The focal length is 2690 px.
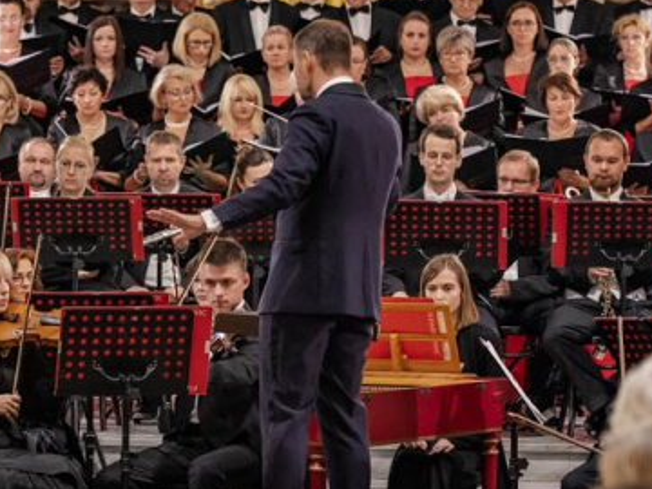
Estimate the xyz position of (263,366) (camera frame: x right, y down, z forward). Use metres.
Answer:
(-0.20, 0.39, 8.68)

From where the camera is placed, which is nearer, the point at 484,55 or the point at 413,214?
the point at 413,214

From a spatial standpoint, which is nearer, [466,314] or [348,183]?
[348,183]

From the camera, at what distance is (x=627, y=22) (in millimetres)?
16005

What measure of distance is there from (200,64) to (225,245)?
421 centimetres

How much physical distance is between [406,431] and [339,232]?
1695mm

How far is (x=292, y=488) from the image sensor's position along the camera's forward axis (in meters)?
8.56

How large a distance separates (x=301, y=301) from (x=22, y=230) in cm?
328

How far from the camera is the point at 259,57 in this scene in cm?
1634

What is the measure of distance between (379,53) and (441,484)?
594 centimetres

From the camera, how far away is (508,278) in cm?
1330

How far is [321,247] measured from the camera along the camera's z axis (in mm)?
8527

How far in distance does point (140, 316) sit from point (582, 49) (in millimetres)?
7562

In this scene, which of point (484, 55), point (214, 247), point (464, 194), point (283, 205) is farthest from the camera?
point (484, 55)

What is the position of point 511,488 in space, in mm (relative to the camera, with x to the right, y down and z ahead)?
(664, 873, 9734)

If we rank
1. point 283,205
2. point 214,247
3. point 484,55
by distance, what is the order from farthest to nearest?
point 484,55
point 214,247
point 283,205

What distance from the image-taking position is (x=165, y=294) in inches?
425

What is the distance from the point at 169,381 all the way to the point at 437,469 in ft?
5.03

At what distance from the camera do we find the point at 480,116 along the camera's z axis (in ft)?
47.5

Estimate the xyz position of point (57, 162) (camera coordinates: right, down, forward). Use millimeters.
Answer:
(-1258, -385, 12550)

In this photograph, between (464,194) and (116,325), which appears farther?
(464,194)

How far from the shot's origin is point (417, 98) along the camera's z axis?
45.8ft

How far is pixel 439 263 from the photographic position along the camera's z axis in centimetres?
1108
